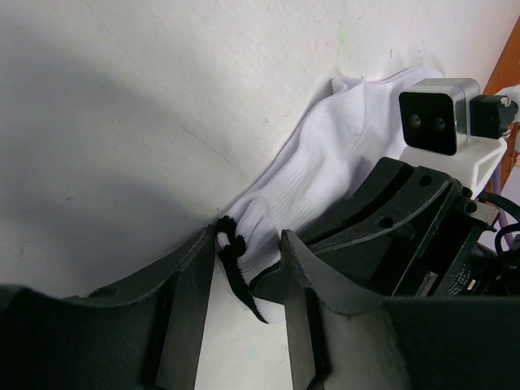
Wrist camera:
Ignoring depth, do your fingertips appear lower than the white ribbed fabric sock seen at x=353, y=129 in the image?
yes
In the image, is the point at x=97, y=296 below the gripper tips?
yes
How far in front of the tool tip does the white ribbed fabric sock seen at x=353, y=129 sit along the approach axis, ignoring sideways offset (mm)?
83 mm
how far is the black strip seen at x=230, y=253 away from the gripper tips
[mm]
12 mm
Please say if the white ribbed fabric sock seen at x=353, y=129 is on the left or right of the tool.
right
